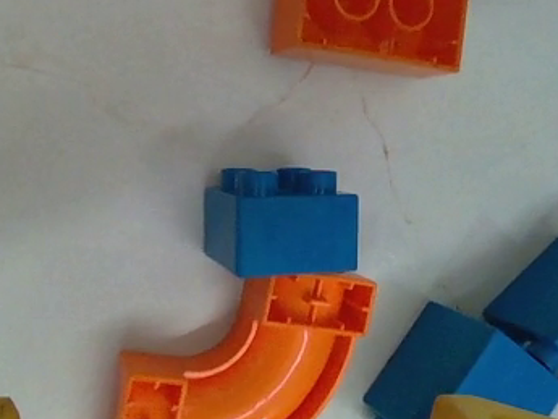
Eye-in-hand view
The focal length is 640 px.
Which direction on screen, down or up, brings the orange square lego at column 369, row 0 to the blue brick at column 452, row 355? down
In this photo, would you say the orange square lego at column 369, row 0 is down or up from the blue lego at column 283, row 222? up
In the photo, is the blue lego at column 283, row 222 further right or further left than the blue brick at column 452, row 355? left
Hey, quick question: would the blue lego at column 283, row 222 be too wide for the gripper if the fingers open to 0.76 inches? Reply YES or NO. YES
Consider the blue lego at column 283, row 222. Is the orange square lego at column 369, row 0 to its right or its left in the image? right
